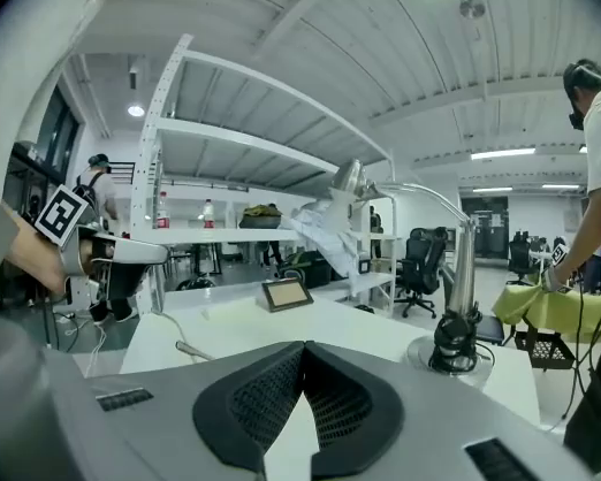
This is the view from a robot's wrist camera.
viewer distance to point (388, 117): 2.14 meters
real distance point (388, 117) to point (242, 182): 2.38 meters
estimated depth of point (242, 182): 1.29 meters
